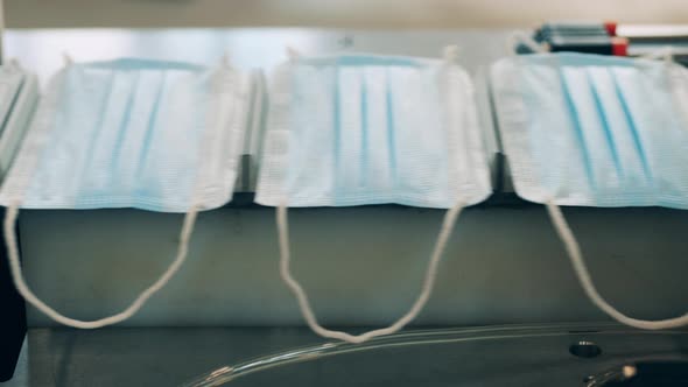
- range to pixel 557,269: 19 inches
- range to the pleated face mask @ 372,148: 18 inches
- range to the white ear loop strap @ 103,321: 17 inches
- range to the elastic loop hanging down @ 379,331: 17 inches
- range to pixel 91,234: 19 inches
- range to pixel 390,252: 19 inches
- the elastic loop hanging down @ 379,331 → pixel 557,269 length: 4 inches
